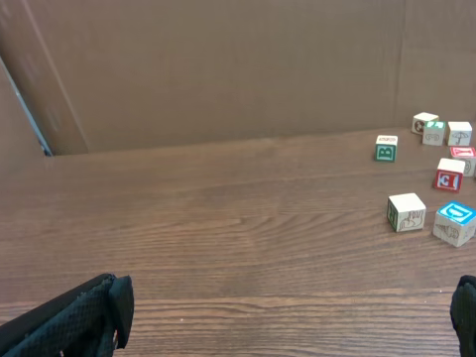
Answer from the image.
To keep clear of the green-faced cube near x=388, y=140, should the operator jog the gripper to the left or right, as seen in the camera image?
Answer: left
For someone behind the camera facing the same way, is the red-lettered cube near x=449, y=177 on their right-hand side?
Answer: yes
